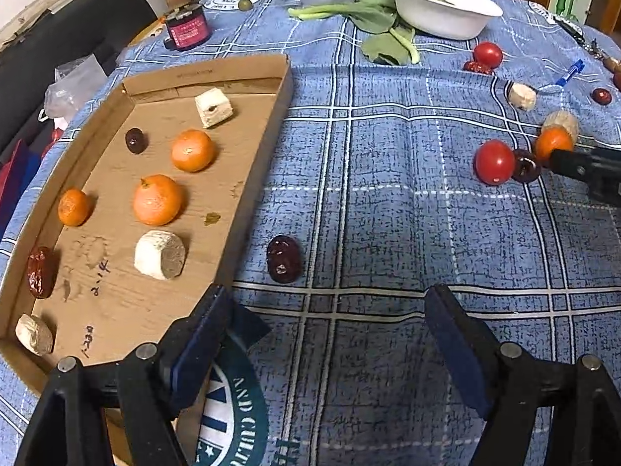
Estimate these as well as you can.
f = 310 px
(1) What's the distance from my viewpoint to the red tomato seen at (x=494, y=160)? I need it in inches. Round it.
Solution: 7 inches
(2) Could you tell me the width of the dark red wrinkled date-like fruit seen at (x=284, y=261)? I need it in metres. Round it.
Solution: 0.02 metres
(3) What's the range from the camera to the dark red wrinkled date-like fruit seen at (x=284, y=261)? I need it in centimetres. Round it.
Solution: 16 centimetres
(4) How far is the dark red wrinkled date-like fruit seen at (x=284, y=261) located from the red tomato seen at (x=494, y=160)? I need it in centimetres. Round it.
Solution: 15 centimetres
